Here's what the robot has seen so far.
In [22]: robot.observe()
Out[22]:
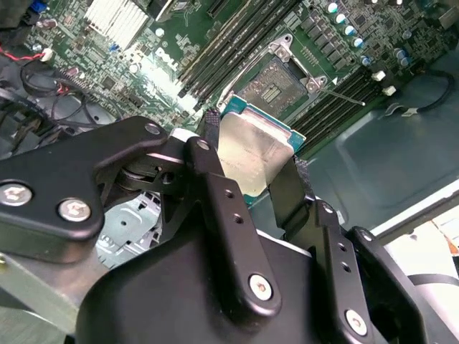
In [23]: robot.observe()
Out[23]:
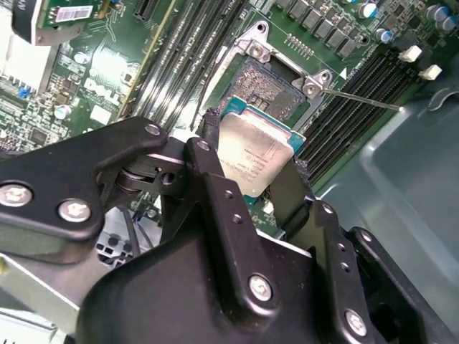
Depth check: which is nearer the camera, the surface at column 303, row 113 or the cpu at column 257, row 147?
cpu at column 257, row 147
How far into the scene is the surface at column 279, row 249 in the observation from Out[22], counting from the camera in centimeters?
8.7
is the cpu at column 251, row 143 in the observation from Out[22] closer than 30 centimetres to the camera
yes
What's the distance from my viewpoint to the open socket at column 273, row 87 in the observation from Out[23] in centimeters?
20.2
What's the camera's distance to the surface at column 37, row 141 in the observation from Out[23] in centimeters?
22.8
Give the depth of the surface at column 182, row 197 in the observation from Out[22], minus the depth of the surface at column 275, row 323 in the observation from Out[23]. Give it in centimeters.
4.5
